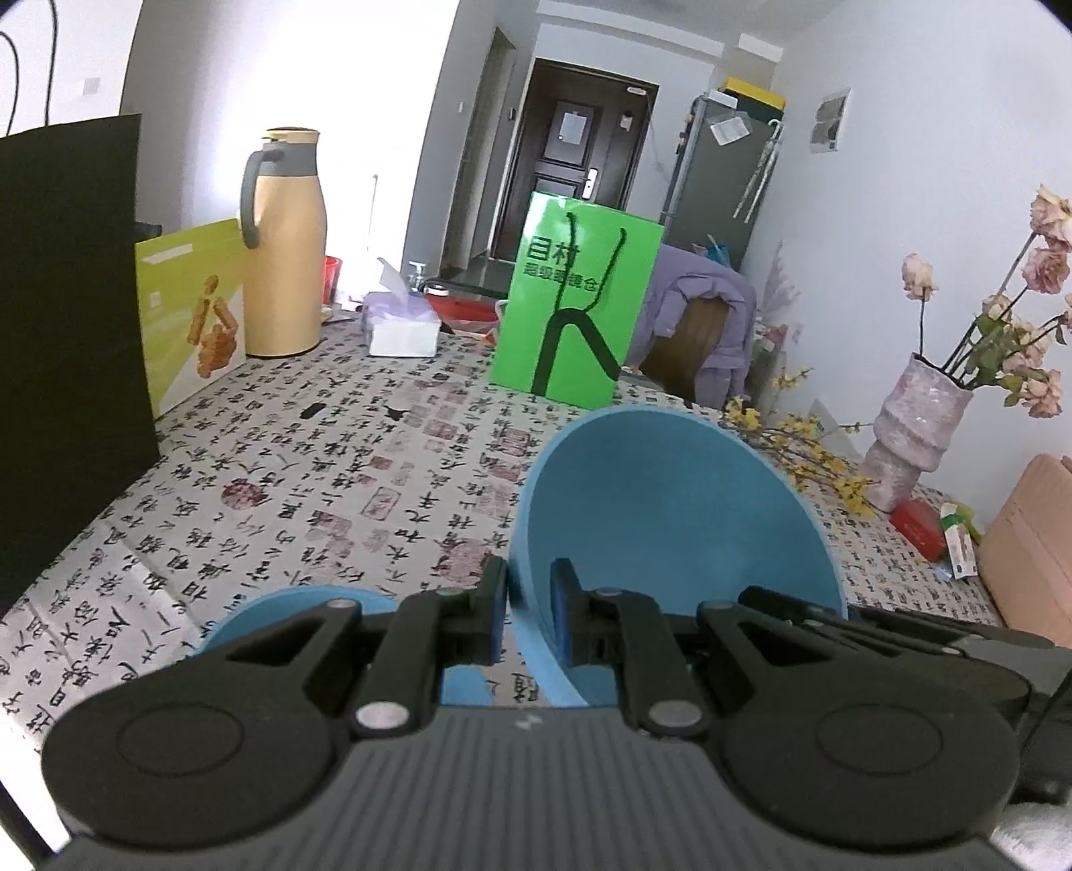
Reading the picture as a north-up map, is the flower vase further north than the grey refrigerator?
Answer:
no
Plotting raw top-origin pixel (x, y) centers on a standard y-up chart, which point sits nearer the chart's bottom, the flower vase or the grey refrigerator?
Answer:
the grey refrigerator
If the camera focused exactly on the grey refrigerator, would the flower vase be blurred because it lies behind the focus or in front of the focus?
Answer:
in front of the focus
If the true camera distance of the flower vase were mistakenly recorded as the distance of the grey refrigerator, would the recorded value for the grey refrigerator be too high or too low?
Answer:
too low
